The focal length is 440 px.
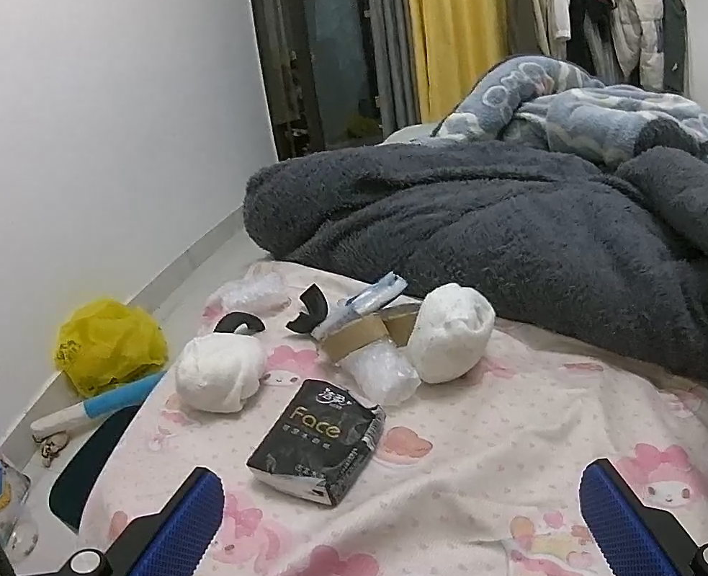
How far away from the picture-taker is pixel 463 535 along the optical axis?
0.186 meters

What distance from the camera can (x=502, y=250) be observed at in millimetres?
342

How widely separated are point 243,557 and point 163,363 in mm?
1154

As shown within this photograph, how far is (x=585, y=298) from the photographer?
0.956 ft

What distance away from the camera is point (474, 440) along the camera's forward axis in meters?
0.226

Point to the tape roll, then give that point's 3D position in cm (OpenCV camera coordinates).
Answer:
[359,337], at (0.4, 3.3, 29.2)

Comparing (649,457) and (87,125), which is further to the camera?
(87,125)

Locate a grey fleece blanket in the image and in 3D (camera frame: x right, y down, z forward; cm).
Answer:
(619, 257), at (20.1, -2.9, 29.6)

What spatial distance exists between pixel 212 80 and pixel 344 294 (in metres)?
1.914

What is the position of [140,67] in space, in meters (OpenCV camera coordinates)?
(-0.830, -0.857, 1.406)

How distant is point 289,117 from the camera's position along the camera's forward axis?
252.5cm

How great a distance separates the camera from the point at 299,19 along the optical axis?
2227 millimetres

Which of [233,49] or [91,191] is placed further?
[233,49]

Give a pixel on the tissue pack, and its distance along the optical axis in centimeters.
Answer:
[320, 440], 23.4 centimeters

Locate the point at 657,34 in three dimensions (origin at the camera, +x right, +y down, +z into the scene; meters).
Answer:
(1.289, -1.193, 1.391)

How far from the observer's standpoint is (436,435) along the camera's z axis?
0.252 meters

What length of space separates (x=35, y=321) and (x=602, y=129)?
4.544 feet

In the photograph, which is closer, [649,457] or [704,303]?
[649,457]

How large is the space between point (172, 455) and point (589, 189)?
42.7 cm

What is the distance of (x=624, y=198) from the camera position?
36.1cm
